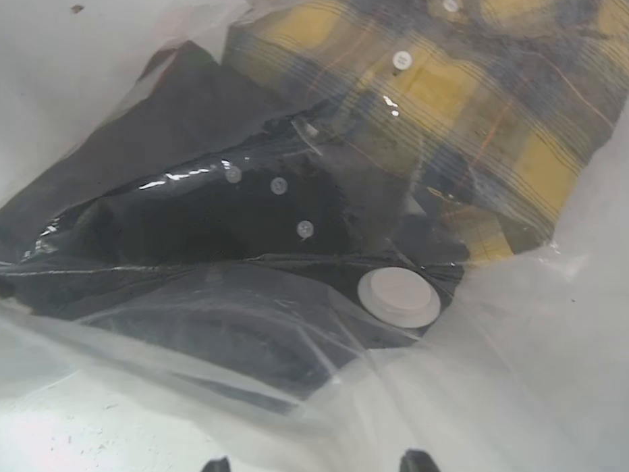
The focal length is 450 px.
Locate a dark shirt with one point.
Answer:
(202, 229)

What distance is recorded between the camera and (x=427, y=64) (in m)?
0.318

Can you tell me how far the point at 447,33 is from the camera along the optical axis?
0.337 m

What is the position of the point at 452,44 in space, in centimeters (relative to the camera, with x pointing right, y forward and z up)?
(9.6, 33.3, 12.8)

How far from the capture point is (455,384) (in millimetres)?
333

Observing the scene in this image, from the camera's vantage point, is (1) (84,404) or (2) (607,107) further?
(2) (607,107)

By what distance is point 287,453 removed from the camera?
29.9 centimetres

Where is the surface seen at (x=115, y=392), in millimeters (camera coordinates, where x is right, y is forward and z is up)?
(-136, 298, -98)

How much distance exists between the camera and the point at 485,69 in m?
0.330

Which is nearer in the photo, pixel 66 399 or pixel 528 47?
pixel 66 399

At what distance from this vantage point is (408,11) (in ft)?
1.114

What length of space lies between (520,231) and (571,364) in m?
0.100

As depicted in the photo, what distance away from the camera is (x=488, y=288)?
0.357 metres

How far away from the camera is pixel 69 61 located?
365 mm

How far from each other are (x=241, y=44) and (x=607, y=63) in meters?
0.290

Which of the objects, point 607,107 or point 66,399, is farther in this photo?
point 607,107

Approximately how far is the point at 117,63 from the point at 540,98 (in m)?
0.336

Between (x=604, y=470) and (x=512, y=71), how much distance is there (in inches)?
10.24

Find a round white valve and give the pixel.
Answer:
(399,295)
